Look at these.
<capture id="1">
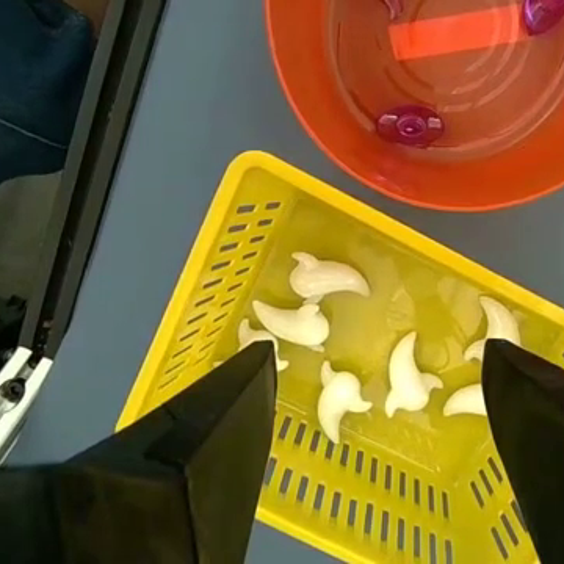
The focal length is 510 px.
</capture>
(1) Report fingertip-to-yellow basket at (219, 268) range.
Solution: I'd put it at 8.0cm.
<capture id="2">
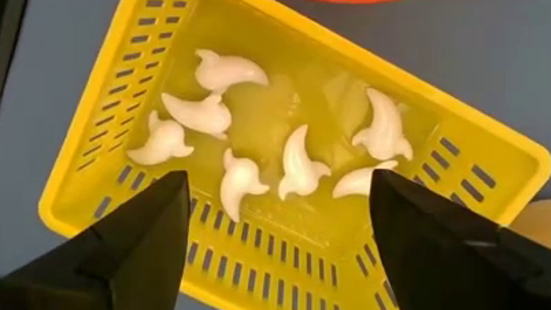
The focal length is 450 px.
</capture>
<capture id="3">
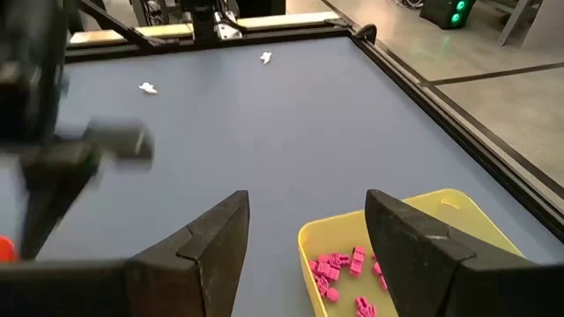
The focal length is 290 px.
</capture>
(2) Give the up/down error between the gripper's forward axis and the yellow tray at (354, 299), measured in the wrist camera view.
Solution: Jog 17.7cm down.
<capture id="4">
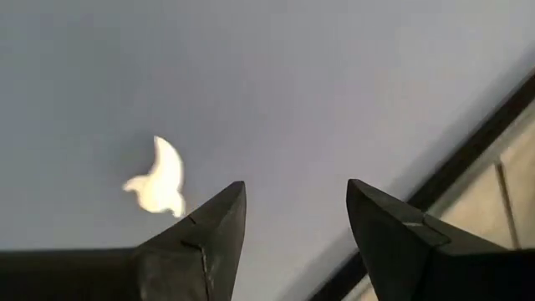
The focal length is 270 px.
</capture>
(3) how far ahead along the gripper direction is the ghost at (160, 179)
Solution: Around 1.7cm to go.
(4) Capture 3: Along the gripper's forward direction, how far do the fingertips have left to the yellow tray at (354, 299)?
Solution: Something like 12.0cm.
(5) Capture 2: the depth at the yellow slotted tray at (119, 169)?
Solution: The camera is 20.5cm from the yellow slotted tray at (119, 169).
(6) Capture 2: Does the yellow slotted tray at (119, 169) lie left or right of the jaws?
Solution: Going by the photo, left.
